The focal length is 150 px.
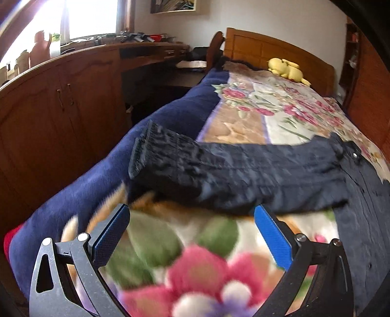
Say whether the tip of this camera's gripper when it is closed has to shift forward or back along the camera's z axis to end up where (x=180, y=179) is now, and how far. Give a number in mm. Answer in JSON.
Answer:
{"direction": "forward", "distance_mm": 45}

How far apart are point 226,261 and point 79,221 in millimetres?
154

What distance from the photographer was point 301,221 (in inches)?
6.71

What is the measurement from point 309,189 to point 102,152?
2.981 feet

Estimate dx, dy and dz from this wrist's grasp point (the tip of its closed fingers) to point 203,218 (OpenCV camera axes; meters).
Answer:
(0.015, 0.030, 0.041)

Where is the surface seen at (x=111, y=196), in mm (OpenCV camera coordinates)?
(-81, 33, 136)

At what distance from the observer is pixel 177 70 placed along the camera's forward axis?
3.886ft

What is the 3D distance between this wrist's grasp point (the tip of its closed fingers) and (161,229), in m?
0.050

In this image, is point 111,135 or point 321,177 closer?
point 321,177

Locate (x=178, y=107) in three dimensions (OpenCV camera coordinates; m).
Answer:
(-0.033, -0.141, 0.360)

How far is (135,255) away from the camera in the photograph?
0.117 metres

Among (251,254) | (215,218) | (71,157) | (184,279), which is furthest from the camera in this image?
(71,157)

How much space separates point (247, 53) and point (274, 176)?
1.656 metres

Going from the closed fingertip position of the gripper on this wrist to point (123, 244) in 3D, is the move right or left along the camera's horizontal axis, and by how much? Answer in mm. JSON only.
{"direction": "left", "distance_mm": 65}

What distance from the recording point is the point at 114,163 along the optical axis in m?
0.168

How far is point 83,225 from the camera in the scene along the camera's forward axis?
10.6 centimetres

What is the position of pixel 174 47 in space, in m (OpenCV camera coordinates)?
(-0.174, -1.155, 1.153)

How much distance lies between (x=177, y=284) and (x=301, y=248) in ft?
0.370

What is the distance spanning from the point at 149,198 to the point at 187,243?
64 millimetres

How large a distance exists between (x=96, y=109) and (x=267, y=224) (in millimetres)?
809

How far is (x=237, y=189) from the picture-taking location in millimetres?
197

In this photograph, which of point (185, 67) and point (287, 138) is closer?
point (287, 138)

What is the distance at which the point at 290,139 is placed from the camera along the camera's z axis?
0.339 meters

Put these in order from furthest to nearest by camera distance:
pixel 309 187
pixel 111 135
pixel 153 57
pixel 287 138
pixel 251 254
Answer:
1. pixel 153 57
2. pixel 111 135
3. pixel 287 138
4. pixel 309 187
5. pixel 251 254

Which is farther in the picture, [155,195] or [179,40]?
[179,40]

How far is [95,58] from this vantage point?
45.7 centimetres

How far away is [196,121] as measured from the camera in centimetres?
33.0
